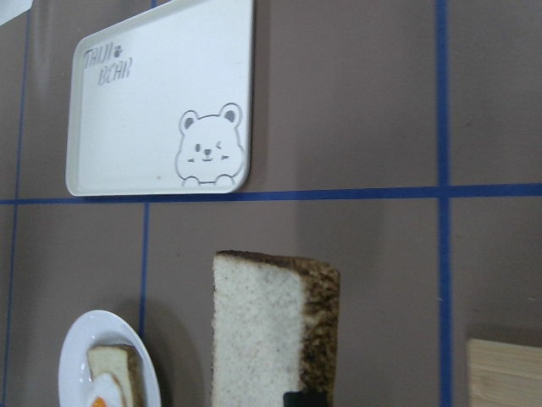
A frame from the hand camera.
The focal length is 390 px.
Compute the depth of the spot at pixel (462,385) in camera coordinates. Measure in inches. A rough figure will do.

I'd say 13 inches.

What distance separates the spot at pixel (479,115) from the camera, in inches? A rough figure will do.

Depth: 13 inches.

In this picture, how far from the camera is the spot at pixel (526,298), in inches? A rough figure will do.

The camera is 12 inches from the spot at pixel (526,298).

